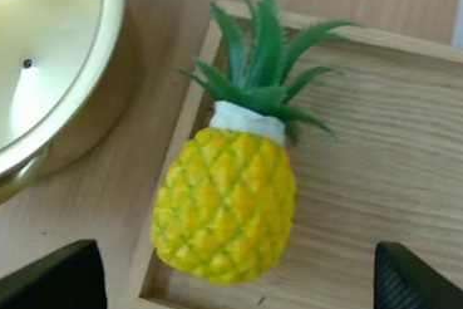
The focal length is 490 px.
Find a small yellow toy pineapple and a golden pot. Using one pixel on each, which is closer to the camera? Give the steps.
Small yellow toy pineapple: pixel (223, 209), depth ≈ 18.3 cm
Golden pot: pixel (11, 73), depth ≈ 27.8 cm
Compare the depths: 18.3 < 27.8
Closer to the camera: small yellow toy pineapple
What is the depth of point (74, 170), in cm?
26.3
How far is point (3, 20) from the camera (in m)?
0.28
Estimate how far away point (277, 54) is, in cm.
20.3
